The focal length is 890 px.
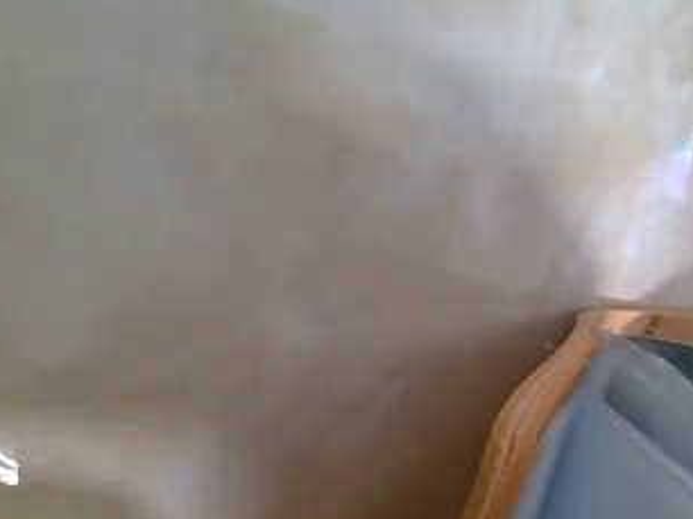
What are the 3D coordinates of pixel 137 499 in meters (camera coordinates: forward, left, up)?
(0.097, 0.023, -0.026)

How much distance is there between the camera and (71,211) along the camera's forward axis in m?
0.083

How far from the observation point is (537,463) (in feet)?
0.382

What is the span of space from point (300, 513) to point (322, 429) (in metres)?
0.012

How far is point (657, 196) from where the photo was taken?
148 millimetres

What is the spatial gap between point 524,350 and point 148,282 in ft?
0.219

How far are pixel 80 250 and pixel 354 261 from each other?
0.113 feet

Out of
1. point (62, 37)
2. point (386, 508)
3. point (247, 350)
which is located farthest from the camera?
point (386, 508)

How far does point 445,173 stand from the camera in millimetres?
113

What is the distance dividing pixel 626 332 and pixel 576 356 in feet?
0.075

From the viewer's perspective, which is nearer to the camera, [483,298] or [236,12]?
[236,12]

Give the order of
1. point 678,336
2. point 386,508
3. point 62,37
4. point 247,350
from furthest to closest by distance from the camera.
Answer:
point 678,336
point 386,508
point 247,350
point 62,37

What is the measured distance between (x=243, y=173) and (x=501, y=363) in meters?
0.057

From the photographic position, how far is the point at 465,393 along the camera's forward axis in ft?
0.425

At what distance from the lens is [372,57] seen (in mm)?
101

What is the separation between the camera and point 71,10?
0.079 m

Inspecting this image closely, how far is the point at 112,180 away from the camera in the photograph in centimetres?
8.5

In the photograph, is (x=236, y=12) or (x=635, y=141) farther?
(x=635, y=141)

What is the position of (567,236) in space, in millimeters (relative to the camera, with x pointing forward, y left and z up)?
(134, -33, 3)

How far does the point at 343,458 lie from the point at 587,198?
0.055m

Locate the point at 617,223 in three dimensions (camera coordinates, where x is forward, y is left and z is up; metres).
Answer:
(0.142, -0.043, 0.006)

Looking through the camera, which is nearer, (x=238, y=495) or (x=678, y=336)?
(x=238, y=495)

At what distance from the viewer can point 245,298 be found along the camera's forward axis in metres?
0.099
